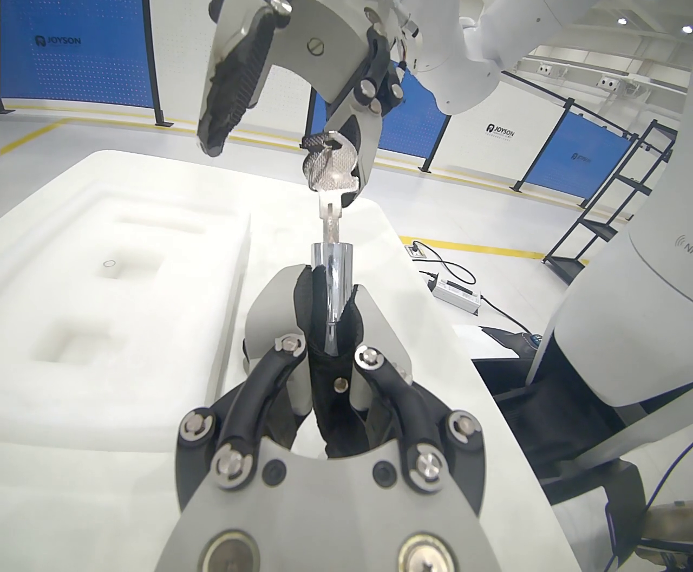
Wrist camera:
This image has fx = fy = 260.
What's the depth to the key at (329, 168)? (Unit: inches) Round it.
about 5 inches
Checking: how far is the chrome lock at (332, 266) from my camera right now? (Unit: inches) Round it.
about 4 inches
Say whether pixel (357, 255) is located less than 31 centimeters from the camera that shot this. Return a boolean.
false
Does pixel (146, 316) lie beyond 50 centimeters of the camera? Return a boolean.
false
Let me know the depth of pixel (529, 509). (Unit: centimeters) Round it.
about 20 centimeters
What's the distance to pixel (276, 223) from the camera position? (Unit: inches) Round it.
about 17 inches
